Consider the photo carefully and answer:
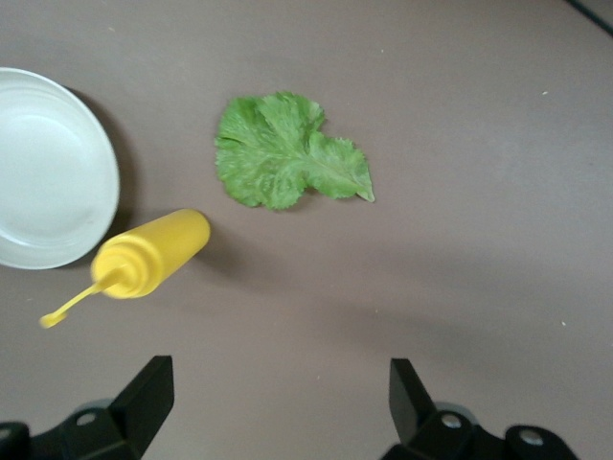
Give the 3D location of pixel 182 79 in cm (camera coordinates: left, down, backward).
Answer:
(12.7, -15.3, -37.0)

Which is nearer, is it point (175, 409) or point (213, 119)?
point (213, 119)

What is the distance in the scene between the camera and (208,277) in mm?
412

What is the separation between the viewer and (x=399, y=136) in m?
0.376

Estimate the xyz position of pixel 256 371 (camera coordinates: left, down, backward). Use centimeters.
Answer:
(6.2, 16.4, -43.4)

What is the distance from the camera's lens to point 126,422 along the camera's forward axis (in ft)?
0.372

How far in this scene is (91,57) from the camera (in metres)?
0.368

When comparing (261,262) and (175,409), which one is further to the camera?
(175,409)

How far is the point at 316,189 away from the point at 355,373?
0.222 meters

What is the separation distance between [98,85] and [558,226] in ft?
1.643

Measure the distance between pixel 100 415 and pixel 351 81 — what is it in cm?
34.4

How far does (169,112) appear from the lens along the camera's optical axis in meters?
0.377

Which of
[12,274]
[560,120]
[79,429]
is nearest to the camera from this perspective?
[79,429]

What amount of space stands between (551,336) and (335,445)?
283mm

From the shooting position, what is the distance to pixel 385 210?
0.392 m

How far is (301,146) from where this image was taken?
0.370 meters

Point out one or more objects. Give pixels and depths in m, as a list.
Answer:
- lettuce (274, 154): 0.372 m

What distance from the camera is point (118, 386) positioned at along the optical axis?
1.455ft
